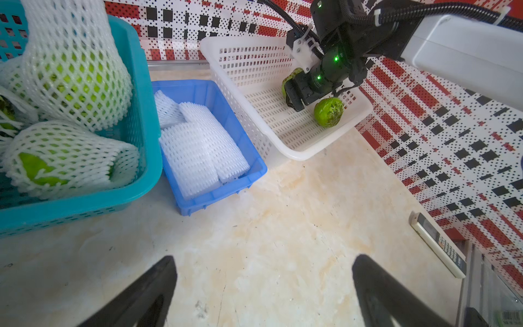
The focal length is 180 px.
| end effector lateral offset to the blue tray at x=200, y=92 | Left by 11.5 cm |
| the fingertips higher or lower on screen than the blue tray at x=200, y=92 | Lower |
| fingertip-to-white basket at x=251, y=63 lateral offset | Left by 2.9 cm |
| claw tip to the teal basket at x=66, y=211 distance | 14.8 cm |
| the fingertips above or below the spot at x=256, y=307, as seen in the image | Above |
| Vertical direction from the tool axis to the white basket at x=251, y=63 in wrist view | Up |
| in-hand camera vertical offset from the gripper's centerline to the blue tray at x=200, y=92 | Up by 4.2 cm |
